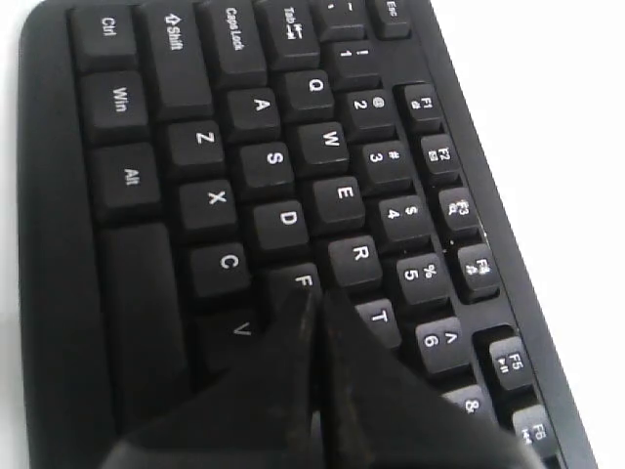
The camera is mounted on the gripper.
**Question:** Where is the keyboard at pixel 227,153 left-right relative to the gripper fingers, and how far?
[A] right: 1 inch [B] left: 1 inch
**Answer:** B

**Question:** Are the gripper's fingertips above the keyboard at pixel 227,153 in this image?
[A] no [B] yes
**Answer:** A

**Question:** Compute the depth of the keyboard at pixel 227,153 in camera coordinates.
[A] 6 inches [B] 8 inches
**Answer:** A

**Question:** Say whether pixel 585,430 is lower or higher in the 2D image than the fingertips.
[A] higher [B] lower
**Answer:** B

